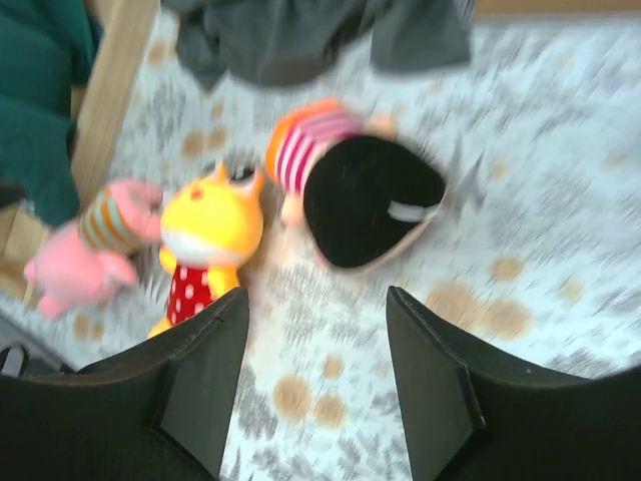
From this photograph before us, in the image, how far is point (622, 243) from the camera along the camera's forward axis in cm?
27.2

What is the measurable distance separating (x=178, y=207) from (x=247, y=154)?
11.8cm

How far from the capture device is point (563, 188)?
0.294 meters

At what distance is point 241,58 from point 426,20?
0.204 metres

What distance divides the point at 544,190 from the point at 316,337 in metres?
0.230

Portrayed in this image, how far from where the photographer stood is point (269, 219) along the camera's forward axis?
0.420 m

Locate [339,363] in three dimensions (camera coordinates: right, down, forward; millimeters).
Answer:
(17, 108, 359)

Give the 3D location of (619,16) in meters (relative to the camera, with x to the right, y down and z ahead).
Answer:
(0.223, -0.171, 0.292)

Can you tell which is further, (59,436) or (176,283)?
(176,283)

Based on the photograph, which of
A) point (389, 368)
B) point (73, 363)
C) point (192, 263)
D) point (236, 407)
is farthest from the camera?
point (73, 363)

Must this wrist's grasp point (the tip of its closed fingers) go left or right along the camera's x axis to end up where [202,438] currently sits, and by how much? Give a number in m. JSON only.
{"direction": "left", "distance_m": 0.027}

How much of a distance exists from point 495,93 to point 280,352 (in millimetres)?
305

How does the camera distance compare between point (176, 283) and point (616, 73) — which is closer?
point (616, 73)

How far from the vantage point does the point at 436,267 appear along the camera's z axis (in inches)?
13.01

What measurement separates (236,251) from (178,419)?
286 millimetres

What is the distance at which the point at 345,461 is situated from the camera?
34.2 centimetres

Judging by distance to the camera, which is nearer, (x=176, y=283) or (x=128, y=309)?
(x=176, y=283)

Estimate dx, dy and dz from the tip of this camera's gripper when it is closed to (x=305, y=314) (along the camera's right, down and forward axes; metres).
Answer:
(-0.013, 0.048, 0.233)

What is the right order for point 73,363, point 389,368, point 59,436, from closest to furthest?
point 59,436
point 389,368
point 73,363

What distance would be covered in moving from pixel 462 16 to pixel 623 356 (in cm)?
29.1

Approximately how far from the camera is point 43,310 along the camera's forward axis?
18.39 inches

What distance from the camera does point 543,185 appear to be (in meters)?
0.301

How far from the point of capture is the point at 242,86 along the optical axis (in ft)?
1.540

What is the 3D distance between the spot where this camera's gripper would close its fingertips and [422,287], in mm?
204

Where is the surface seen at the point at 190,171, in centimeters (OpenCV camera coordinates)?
(-16.2, -9.1, 49.1)

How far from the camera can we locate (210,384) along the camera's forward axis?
9.8 centimetres

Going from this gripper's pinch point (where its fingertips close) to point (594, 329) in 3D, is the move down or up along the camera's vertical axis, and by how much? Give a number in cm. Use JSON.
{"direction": "down", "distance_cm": 4.0}
